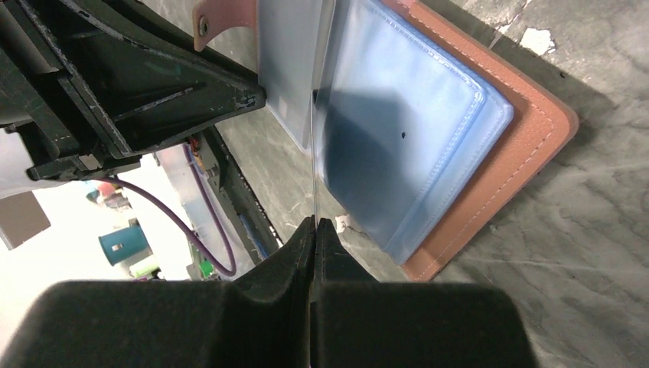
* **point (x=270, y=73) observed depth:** 18.1cm
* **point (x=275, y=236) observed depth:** 31.5cm
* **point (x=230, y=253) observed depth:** 47.2cm
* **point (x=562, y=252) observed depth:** 9.8cm
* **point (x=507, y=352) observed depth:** 2.9cm
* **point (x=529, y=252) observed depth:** 10.7cm
